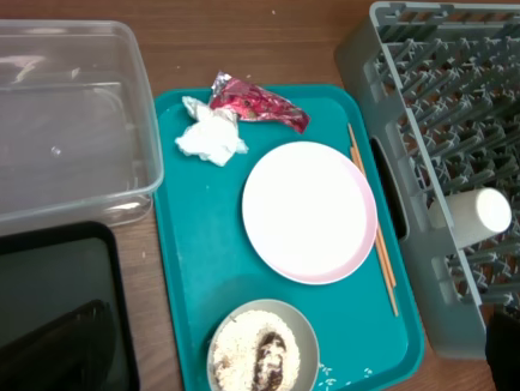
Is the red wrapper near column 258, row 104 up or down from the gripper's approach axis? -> For pointing at the red wrapper near column 258, row 104, the required vertical shift in the gripper's frame is down.
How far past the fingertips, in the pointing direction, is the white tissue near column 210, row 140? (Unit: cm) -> About 37.4 centimeters.
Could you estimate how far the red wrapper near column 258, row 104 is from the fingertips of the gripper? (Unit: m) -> The fingertips are 0.444 meters from the red wrapper near column 258, row 104.
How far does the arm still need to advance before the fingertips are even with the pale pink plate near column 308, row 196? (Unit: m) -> That'd be 0.392 meters.
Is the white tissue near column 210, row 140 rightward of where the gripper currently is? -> Nope.
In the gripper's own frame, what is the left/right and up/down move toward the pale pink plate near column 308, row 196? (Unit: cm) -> In the end effector's frame, pointing the fingers straight at the pale pink plate near column 308, row 196 calls for a shift of 0.7 centimeters to the right and 17.4 centimeters down.
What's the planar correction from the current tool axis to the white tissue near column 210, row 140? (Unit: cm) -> To line the gripper up with the white tissue near column 210, row 140 in its own frame, it should move 11.2 centimeters to the left and 8.9 centimeters down.
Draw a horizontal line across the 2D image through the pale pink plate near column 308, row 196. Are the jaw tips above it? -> Nope.
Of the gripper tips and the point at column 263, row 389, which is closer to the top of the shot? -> The gripper tips are closer to the top edge than the point at column 263, row 389.
